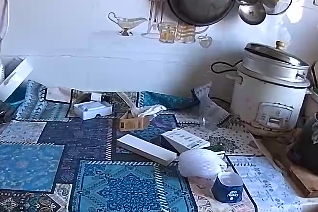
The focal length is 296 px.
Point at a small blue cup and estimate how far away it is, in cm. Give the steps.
Pixel: (228, 187)
Edges: (211, 187), (243, 187)
Size in the image = 243 − 211 = 32 px
Real size ≈ 6.8 cm
Depth = focal length × real size ÷ size in the image = 296 × 6.8 ÷ 32 = 62.9 cm
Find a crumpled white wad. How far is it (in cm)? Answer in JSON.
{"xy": [202, 163], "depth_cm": 65.6}
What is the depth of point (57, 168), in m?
0.64
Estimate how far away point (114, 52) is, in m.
0.96
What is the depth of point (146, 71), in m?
1.01
